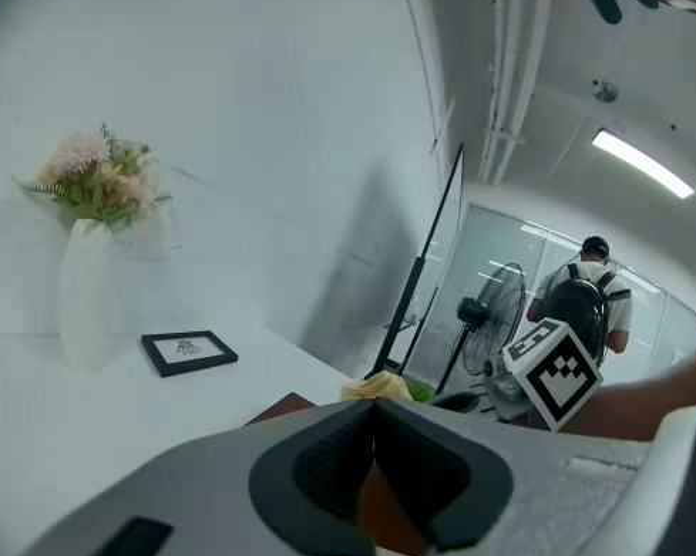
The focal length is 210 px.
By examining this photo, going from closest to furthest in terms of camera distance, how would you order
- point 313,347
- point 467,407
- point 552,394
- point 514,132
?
point 552,394
point 467,407
point 313,347
point 514,132

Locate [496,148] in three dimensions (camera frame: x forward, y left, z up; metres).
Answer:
(1.756, -1.510, 1.398)

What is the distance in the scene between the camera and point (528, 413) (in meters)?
0.118

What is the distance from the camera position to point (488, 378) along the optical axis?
0.583ft

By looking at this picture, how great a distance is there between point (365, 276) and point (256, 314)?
0.680m

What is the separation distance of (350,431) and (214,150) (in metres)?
0.494

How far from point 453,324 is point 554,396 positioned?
2.628 metres

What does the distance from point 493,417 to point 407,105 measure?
124.8cm

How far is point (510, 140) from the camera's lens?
151.5 cm

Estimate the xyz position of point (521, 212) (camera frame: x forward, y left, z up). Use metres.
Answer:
(2.152, -2.166, 0.864)

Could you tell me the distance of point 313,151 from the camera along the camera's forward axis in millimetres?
568

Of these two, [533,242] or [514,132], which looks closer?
[514,132]

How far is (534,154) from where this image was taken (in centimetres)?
204.8

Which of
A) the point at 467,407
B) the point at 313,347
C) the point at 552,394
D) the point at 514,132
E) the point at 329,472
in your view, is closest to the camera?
the point at 329,472

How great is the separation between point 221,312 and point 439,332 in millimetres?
2536

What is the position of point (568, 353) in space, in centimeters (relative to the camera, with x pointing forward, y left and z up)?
(11.1, -17.0, -5.8)

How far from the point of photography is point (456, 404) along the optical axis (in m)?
0.190

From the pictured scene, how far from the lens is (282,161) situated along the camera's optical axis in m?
0.501

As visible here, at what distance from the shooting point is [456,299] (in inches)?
95.76

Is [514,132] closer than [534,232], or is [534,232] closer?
[514,132]

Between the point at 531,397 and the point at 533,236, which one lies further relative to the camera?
the point at 533,236

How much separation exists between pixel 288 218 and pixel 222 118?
296mm

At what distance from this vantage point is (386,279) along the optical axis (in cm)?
149.7
